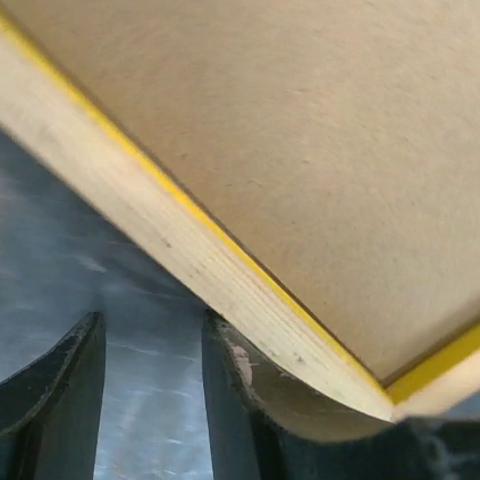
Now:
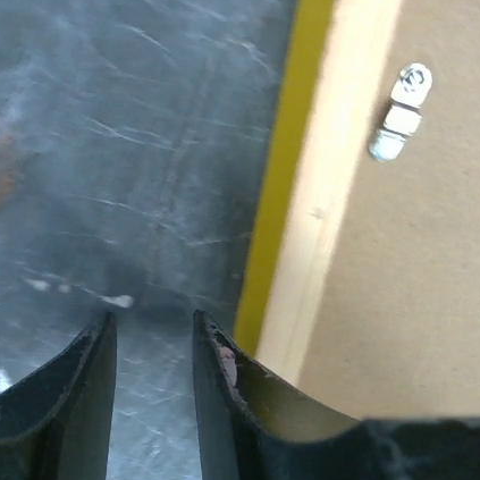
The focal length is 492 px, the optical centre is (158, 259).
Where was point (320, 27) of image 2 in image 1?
out of view
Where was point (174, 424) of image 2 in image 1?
out of view
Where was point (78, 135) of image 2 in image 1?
out of view
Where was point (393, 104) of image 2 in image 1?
out of view
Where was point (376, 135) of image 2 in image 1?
out of view
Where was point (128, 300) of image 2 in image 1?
out of view
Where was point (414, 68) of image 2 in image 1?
out of view
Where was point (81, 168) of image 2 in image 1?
out of view
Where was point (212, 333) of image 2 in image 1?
on the gripper
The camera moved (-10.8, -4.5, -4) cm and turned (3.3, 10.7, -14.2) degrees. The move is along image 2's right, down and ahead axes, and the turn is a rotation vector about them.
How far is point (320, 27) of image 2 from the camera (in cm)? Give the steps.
Match in image 1: out of view, so can't triangulate
Depth ≈ 11.9 cm
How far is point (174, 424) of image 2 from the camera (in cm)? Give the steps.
Match in image 1: out of view, so can't triangulate
Depth ≈ 17.4 cm
